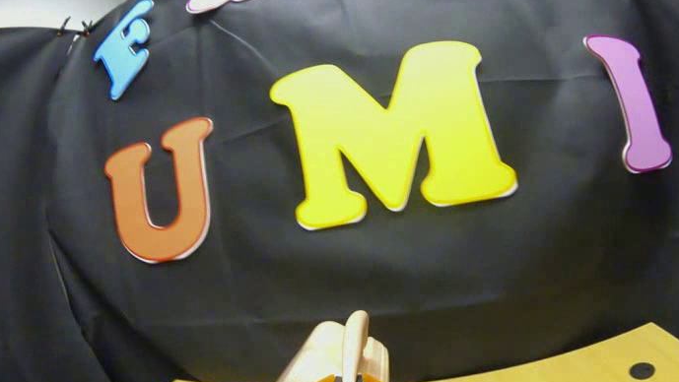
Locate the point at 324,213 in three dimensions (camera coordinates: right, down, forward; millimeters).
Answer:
(-22, 37, 464)

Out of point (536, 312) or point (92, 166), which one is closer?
point (536, 312)

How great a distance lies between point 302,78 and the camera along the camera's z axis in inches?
19.25

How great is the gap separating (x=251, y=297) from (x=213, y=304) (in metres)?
0.09

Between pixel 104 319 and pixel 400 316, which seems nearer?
pixel 400 316

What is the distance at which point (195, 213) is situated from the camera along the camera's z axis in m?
0.52

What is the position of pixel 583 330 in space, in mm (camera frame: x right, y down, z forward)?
(433, 255, 371)

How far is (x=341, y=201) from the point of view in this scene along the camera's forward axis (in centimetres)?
46.1

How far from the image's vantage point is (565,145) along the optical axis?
39.2 centimetres

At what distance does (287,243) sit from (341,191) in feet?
0.41

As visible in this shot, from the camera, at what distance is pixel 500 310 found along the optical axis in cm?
40.3

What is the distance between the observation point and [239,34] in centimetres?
53.4

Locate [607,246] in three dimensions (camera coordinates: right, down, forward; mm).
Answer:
(441, 80, 368)

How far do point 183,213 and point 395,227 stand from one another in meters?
0.38

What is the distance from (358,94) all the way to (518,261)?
37.7 cm

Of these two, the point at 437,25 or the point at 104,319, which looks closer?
the point at 437,25

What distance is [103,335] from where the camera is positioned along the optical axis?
1.749 feet

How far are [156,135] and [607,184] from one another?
0.83m

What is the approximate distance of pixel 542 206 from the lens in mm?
397

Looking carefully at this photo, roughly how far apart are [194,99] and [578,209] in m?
0.71

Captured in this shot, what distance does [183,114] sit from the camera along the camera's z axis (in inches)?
21.55
